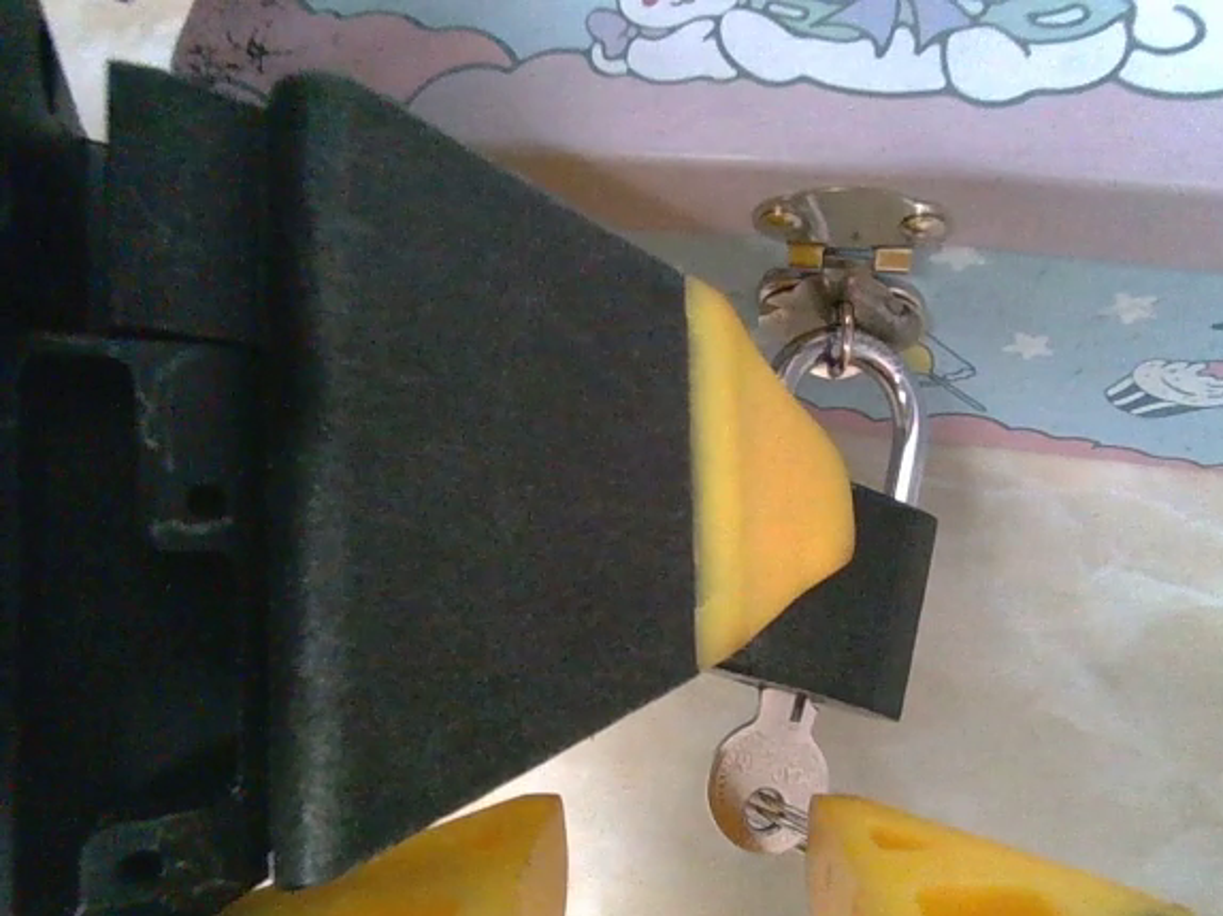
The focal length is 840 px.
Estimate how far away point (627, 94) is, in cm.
9.4
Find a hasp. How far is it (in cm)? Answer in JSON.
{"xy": [853, 231], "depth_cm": 10.0}
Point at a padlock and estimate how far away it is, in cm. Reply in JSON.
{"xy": [863, 618], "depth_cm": 10.6}
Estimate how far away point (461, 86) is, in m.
0.10
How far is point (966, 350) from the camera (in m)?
0.12
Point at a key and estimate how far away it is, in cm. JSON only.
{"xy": [763, 784], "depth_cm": 11.1}
